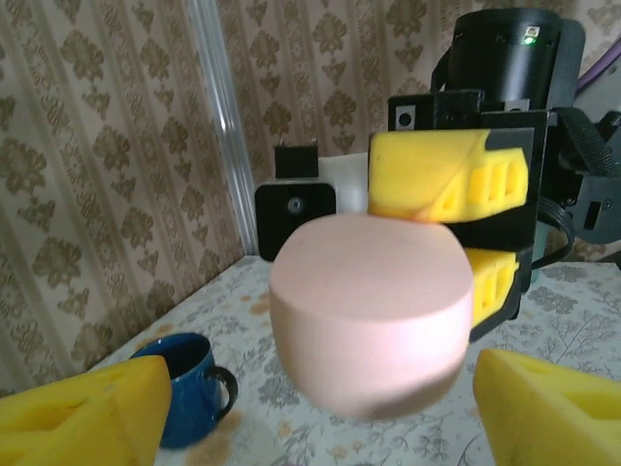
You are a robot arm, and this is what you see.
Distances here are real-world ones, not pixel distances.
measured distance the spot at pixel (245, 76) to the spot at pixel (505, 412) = 82.5 centimeters
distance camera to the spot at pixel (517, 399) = 7.4 centimeters
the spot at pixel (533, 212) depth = 14.0 centimeters
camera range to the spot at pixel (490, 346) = 45.1 centimeters
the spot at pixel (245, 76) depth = 79.3 centimeters
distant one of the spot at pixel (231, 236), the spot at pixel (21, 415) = the spot at pixel (231, 236)
